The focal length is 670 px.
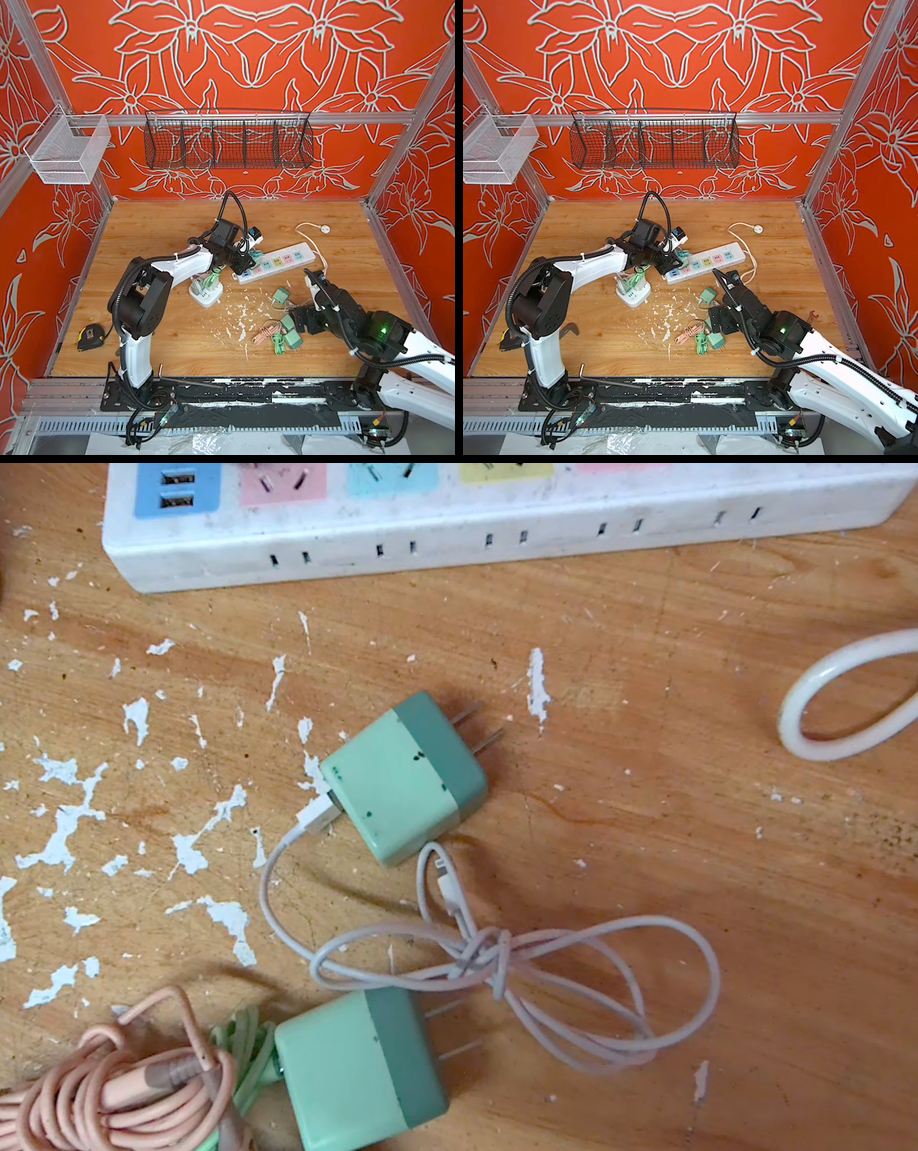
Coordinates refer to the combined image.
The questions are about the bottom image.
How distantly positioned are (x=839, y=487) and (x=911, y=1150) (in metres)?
0.206

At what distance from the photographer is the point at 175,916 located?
23.7 centimetres

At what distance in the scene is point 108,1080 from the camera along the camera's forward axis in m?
0.195

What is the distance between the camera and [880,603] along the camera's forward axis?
270 millimetres

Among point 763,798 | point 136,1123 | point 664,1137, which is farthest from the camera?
point 763,798

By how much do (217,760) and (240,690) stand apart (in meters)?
0.029

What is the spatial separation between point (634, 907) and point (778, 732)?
0.081 metres

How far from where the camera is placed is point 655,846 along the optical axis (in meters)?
0.245

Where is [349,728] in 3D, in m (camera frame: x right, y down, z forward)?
(-0.044, -0.028, 0.258)

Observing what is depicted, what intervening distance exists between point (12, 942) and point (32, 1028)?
1.26 inches

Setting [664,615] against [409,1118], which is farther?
[664,615]

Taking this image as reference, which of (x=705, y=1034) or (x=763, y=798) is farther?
(x=763, y=798)

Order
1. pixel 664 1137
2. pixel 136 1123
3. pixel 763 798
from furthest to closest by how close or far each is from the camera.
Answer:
pixel 763 798, pixel 664 1137, pixel 136 1123

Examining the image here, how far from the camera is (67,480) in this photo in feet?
0.951

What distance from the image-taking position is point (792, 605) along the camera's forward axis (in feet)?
0.886

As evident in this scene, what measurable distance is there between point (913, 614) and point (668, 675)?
9.1 cm

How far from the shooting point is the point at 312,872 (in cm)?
24.2

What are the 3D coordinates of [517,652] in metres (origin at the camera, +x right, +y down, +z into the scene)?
(0.021, -0.056, 0.266)

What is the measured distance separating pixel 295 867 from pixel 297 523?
0.398 ft

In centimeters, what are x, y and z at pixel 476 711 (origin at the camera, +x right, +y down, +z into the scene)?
(0.5, -3.4, 25.9)

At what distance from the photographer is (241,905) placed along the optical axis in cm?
23.9

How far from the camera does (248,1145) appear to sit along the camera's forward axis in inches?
7.26
